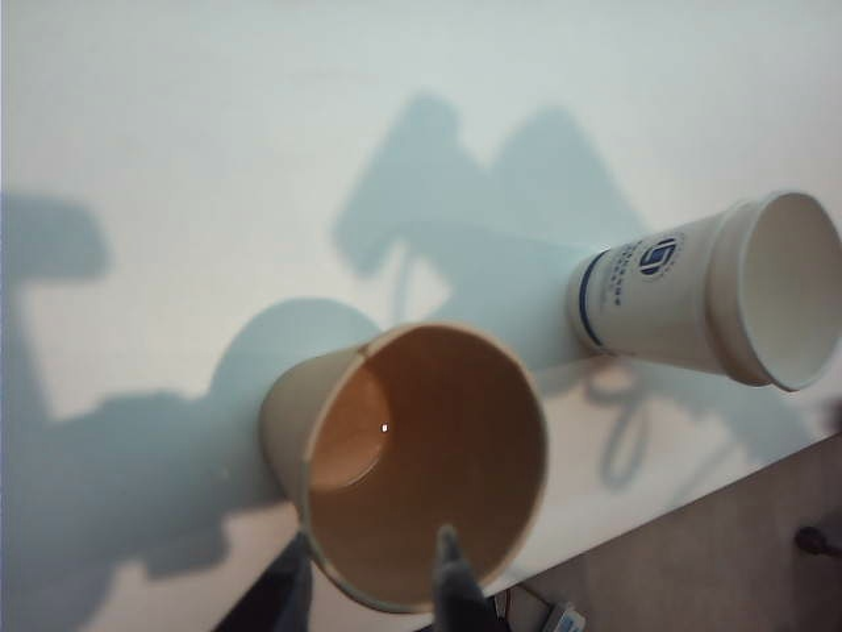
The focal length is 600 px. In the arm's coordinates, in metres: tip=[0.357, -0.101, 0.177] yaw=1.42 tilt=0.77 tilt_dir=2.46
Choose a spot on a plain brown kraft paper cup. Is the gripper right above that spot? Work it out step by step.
Plain brown kraft paper cup: at (401, 435)
Where the gripper would land: (291, 501)
Gap right in the picture ≈ 0.063 m
Gap up in the picture ≈ 0.011 m
Picture right, in the arm's axes = (cos(yaw), sin(yaw)) = (cos(1.42), sin(1.42)) = (0.150, 0.989)
Picture up, in the arm's axes = (-sin(yaw), cos(yaw)) = (-0.989, 0.150)
Move = gap right × picture right + gap up × picture up = 0.063 × (0.150, 0.989) + 0.011 × (-0.989, 0.150) = (-0.001, 0.064) m
New position = tip + move = (0.357, -0.101) + (-0.001, 0.064) = (0.356, -0.037) m
Distance to move = √((-0.001)² + 0.064²) = 0.064 m
Lined up (within 0.02 m)? 0.064 ≥ 0.02, so no
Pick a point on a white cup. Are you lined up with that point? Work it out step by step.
White cup: at (732, 292)
Where the gripper would land: (291, 501)
Gap right in the picture ≈ 0.154 m
Gap up in the picture ≈ 0.066 m
Picture right, in the arm's axes = (cos(yaw), sin(yaw)) = (cos(1.42), sin(1.42)) = (0.150, 0.989)
Picture up, in the arm's axes = (-sin(yaw), cos(yaw)) = (-0.989, 0.150)
Move = gap right × picture right + gap up × picture up = 0.154 × (0.150, 0.989) + 0.066 × (-0.989, 0.150) = (-0.042, 0.162) m
New position = tip + move = (0.357, -0.101) + (-0.042, 0.162) = (0.315, 0.061) m
Distance to move = √((-0.042)² + 0.162²) = 0.167 m
Lined up (within 0.02 m)? 0.167 ≥ 0.02, so no
